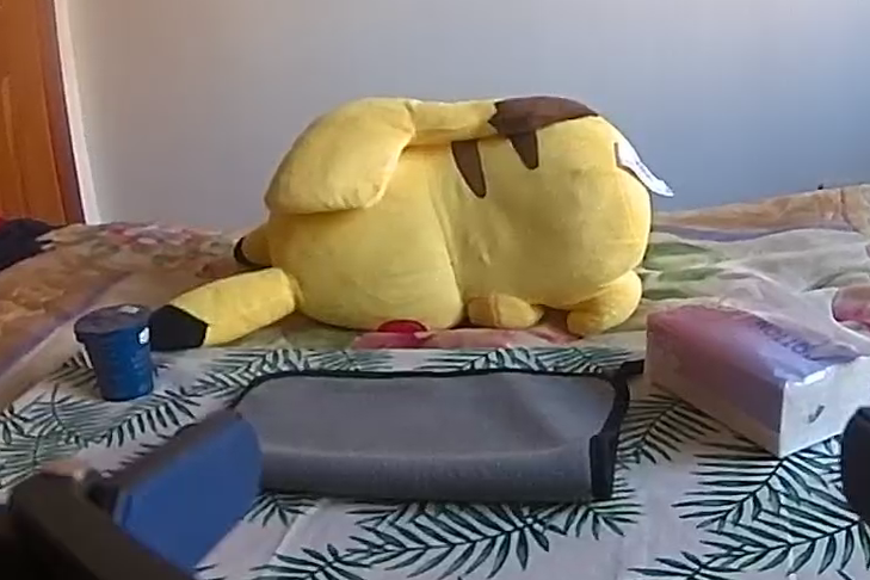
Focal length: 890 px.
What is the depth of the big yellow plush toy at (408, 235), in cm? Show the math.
Real size ≈ 21.0 cm
Endpoints: (403, 100), (412, 321)
Apparent size = √((412 − 403)² + (321 − 100)²) = 221 px
Depth = focal length × real size / apparent size = 890 × 21.0 / 221 = 84.6 cm
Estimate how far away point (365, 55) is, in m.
1.83
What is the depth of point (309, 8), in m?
1.81
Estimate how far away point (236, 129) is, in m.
1.90
